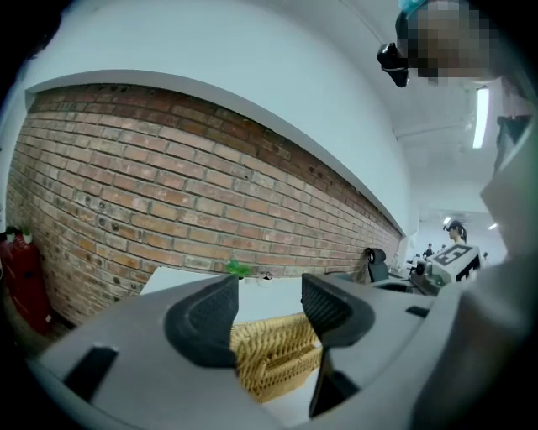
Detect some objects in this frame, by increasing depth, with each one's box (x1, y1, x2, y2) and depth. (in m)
green plant: [225, 260, 251, 279], 0.433 m
black office chair: [366, 248, 404, 282], 0.918 m

